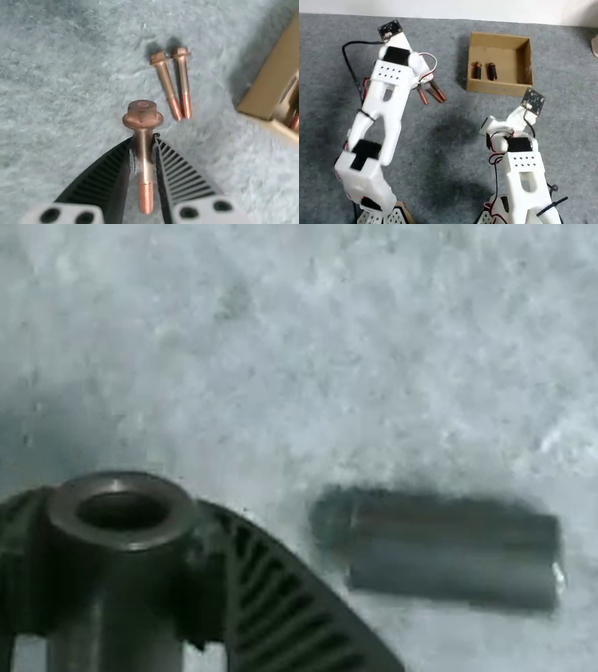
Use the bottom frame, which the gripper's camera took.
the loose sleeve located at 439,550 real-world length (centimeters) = 3
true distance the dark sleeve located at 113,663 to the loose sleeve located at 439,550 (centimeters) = 6
